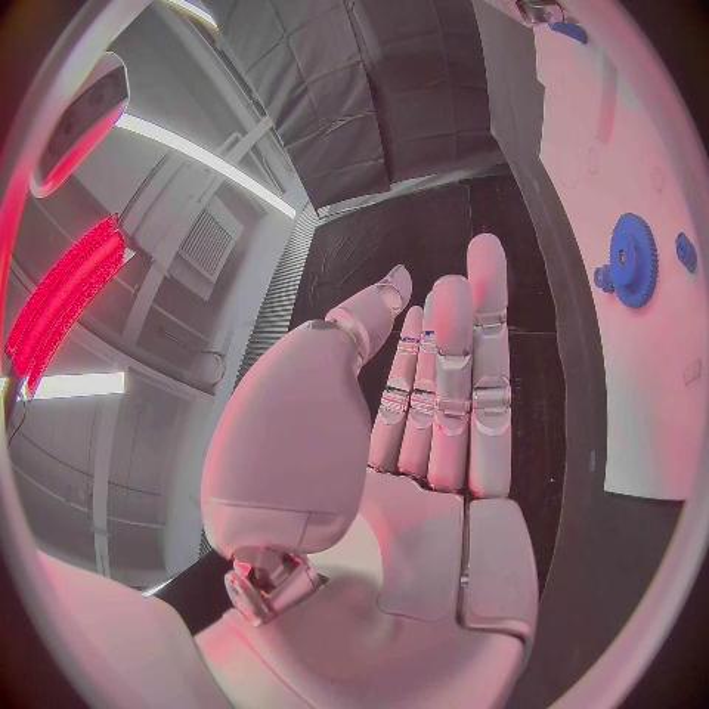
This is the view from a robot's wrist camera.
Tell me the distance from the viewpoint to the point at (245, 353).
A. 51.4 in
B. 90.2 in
A. 51.4 in
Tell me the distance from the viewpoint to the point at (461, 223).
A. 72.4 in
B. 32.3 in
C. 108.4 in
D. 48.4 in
B. 32.3 in
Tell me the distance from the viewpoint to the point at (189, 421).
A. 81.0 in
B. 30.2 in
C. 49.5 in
C. 49.5 in
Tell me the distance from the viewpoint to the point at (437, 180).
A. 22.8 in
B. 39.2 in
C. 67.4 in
B. 39.2 in
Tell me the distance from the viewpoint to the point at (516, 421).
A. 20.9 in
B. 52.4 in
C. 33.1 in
A. 20.9 in
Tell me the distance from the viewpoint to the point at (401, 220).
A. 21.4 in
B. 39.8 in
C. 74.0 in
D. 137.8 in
B. 39.8 in
